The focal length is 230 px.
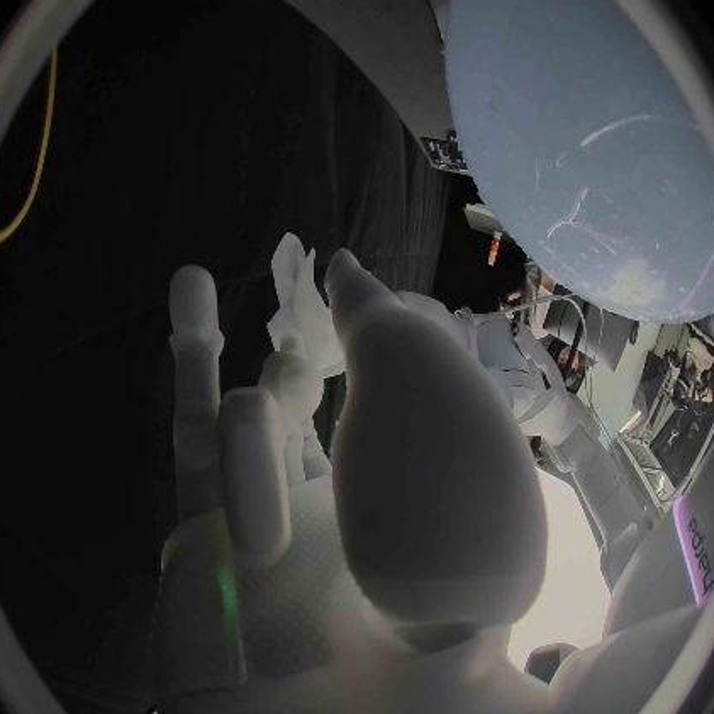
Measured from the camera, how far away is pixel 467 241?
2.256 metres

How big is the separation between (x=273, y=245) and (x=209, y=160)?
0.253 metres

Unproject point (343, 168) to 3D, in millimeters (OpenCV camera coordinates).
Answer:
(-44, -532, 702)

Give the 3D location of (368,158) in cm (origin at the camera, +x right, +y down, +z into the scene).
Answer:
(5.2, -65.0, 80.2)

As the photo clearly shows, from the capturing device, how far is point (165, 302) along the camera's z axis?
36.2 cm

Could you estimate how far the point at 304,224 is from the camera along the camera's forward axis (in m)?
0.642

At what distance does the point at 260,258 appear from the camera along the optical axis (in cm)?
54.7

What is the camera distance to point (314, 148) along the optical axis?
565mm

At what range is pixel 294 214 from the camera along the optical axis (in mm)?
595

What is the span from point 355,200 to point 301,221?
0.303 meters

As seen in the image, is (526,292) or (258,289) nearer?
(258,289)

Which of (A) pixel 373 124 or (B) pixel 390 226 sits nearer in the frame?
(A) pixel 373 124

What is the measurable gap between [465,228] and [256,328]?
8.083ft

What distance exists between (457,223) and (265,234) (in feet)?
7.922

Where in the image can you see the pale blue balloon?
(594, 139)

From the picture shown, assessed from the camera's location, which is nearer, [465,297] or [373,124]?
[373,124]

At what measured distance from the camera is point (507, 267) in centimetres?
202.8

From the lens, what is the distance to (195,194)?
348 millimetres
